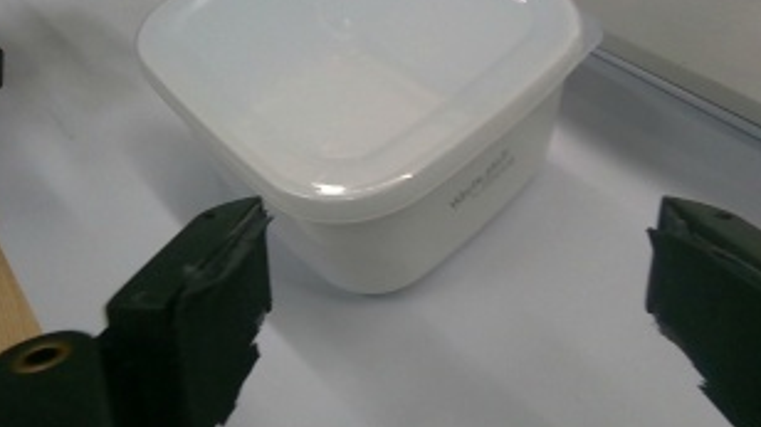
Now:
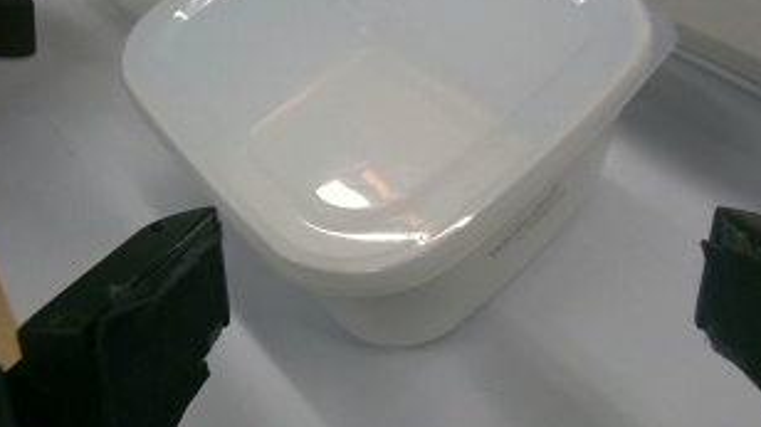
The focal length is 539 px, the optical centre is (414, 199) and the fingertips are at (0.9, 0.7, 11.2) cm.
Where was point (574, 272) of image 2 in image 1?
[525, 240]
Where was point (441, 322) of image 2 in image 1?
[406, 270]
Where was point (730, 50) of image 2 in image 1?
[653, 56]
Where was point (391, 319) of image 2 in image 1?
[363, 267]
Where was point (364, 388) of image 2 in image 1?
[339, 333]
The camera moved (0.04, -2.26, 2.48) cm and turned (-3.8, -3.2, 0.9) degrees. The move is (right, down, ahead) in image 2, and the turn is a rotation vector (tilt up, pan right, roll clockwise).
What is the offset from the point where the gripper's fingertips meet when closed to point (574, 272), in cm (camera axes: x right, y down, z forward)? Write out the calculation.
Match in image 1: (525, 240)
Lens distortion: small
Without the rotation = (525, 240) rotated by (3.8, 3.2, -0.9) degrees = (557, 202)
Shift in y = 202 - 272 = -70 px
Pixels from centre = 202 - 199 = 3 px
Depth = (focal length · move down - pixels from centre · move ahead) / shift = (539 · (-2.26) - 3 · 2.48) / (-70) = (-1218.14 - 7.44) / (-70) = -1225.58 / (-70) = 17.5 cm
Right of the camera = (x - centre x) · depth / focal length = (574 - 414) · 17.5 / 539 = 5.2 cm
Down from the camera = (y - centre y) · depth / focal length = (272 - 199) · 17.5 / 539 = 2.4 cm
From the fingertips = (right, down, depth) - fingertips = (5.2, 2.4, 17.5) - (0.9, 0.7, 11.2) = (4.3, 1.7, 6.3) cm
Between the fingers? no
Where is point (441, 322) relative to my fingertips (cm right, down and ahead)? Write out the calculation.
Match in image 1: (406, 270)
Lens distortion: small
Without the rotation = (406, 270) rotated by (3.8, 3.2, -0.9) degrees = (437, 234)
Shift in y = 234 - 322 = -88 px
Pixels from centre = 234 - 199 = 35 px
Depth = (focal length · move down - pixels from centre · move ahead) / shift = (539 · (-2.26) - 35 · 2.48) / (-88) = (-1218.14 - 86.8) / (-88) = -1304.94 / (-88) = 14.8 cm
Right of the camera = (x - centre x) · depth / focal length = (441 - 414) · 14.8 / 539 = 0.7 cm
Down from the camera = (y - centre y) · depth / focal length = (322 - 199) · 14.8 / 539 = 3.4 cm
From the fingertips = (right, down, depth) - fingertips = (0.7, 3.4, 14.8) - (0.9, 0.7, 11.2) = (-0.2, 2.7, 3.6) cm
Between the fingers? no
